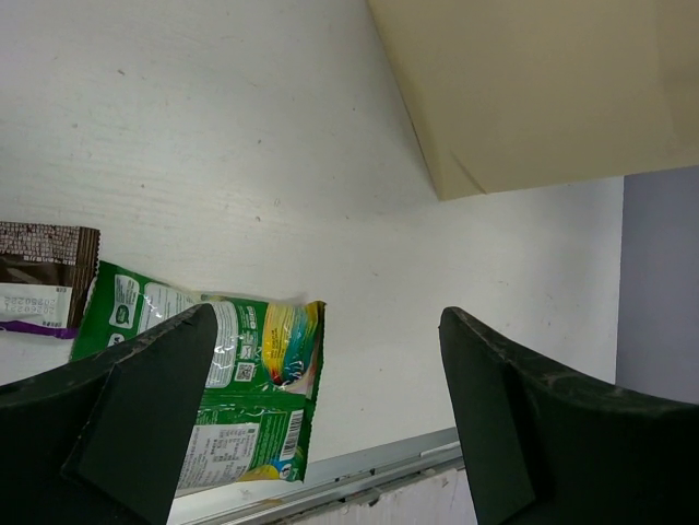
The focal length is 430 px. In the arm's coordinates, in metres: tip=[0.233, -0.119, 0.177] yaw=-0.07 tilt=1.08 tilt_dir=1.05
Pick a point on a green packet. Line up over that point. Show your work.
Green packet: pixel (251, 434)
Going straight down, the gripper lands at: (173, 297)
Error right in the picture ≈ 0.041 m
Error up in the picture ≈ -0.088 m
Picture right, in the arm's axes = (cos(yaw), sin(yaw)) = (cos(-0.07), sin(-0.07)) = (0.998, -0.070)
Picture up, in the arm's axes = (-sin(yaw), cos(yaw)) = (0.070, 0.998)
Move = error right × picture right + error up × picture up = 0.041 × (0.998, -0.070) + (-0.088) × (0.070, 0.998) = (0.035, -0.091) m
New position = tip + move = (0.233, -0.119) + (0.035, -0.091) = (0.268, -0.210) m
Length of the move = √(0.035² + (-0.091)²) = 0.097 m
Already lined up (within 0.02 m)? 0.097 ≥ 0.02, so no
